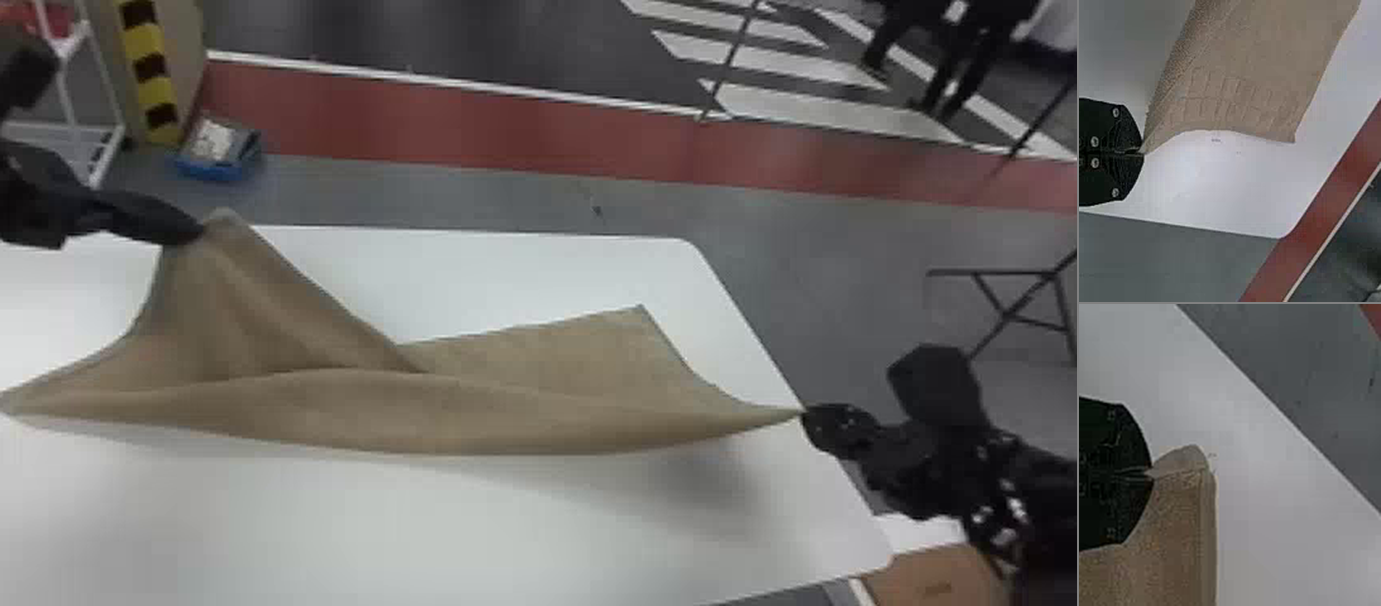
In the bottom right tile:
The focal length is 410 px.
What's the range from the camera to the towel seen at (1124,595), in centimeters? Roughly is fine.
The towel seen at (1124,595) sits about 32 cm away.
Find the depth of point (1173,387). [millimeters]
Estimated at 380 mm.
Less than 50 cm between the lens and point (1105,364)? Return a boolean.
True
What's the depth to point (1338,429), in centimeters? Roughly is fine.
It's about 189 cm away.
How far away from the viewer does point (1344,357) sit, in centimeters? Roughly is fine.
The camera is 197 cm from point (1344,357).
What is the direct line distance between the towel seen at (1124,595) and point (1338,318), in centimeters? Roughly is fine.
193 cm or so.
